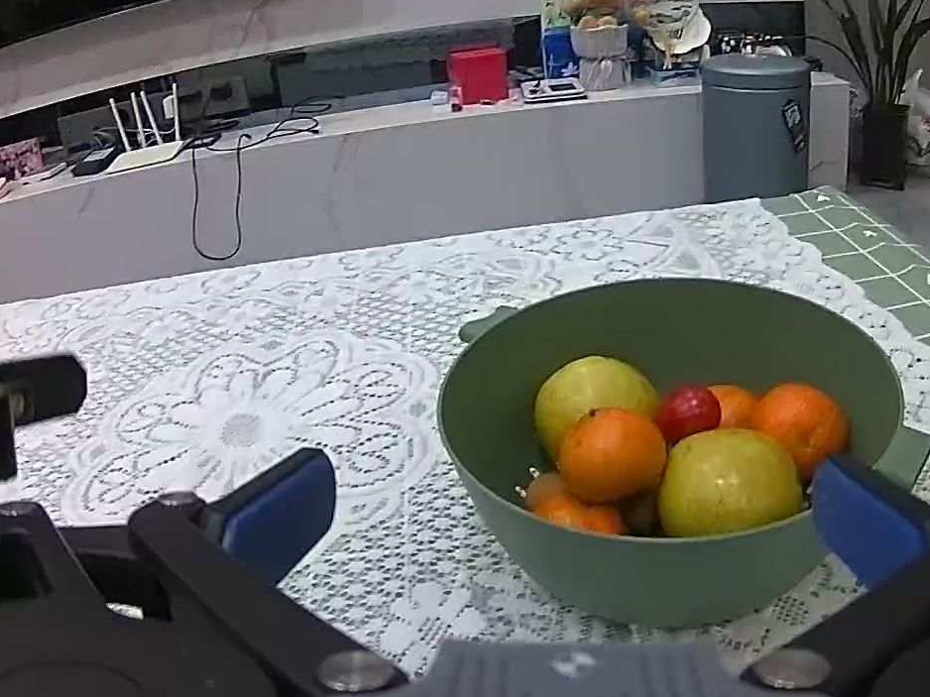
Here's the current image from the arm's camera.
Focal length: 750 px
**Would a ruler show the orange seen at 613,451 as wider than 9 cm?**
no

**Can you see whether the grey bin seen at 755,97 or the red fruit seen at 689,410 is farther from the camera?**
the grey bin

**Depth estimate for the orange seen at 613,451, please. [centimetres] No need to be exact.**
30 cm

